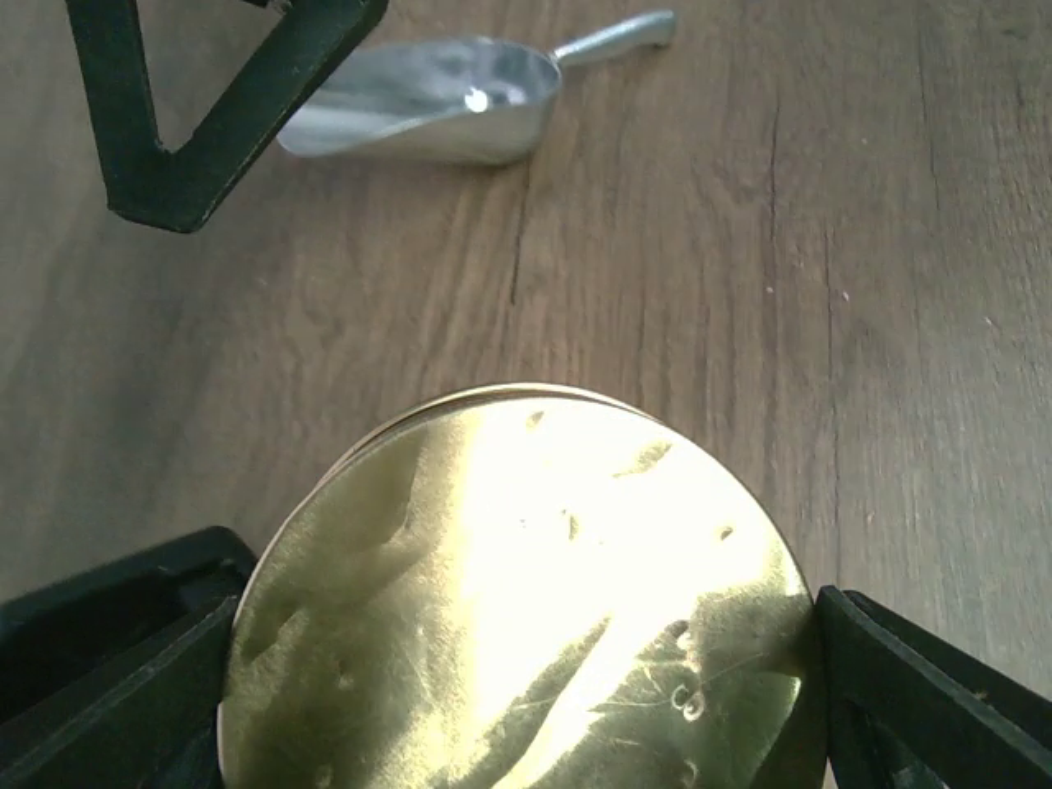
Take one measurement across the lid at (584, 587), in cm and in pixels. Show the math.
Physical size ≈ 7.4 cm
Edges: (249, 587), (806, 587)
Apparent size = 806 - 249 = 557 px
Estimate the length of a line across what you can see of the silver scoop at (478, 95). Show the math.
Physical size ≈ 5.4 cm
Edges: (471, 37), (487, 163)
Apparent size = √((487 - 471)² + (163 - 37)²) = 127 px
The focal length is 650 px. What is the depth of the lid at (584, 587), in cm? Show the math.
Depth = focal length × physical size / apparent size = 650 × 7.4 / 557 = 8.6 cm
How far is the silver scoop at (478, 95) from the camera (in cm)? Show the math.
Depth = focal length × physical size / apparent size = 650 × 5.4 / 127 = 27.6 cm
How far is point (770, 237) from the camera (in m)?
0.256
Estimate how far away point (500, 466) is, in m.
0.085
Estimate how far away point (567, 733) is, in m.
0.081
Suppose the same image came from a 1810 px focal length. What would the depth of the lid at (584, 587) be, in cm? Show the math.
Depth = focal length × physical size / apparent size = 1810 × 7.4 / 557 = 24.0 cm
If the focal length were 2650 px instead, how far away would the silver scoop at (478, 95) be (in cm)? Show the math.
Depth = focal length × physical size / apparent size = 2650 × 5.4 / 127 = 112.7 cm
